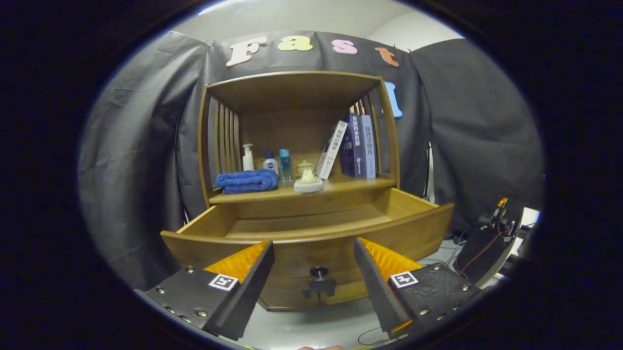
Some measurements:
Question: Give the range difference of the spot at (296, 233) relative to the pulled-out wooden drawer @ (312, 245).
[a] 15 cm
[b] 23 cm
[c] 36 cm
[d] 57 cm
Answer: b

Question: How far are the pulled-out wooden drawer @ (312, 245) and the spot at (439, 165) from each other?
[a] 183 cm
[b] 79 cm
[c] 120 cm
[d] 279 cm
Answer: c

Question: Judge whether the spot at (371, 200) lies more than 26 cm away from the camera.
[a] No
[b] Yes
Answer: b

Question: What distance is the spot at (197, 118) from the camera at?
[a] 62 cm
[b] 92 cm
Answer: a

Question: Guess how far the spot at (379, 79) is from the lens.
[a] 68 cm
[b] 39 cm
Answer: b

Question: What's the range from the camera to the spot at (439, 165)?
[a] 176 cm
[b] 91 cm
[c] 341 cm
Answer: b

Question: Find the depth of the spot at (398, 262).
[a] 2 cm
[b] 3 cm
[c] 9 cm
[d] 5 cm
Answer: c

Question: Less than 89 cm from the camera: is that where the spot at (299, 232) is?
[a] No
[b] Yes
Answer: b

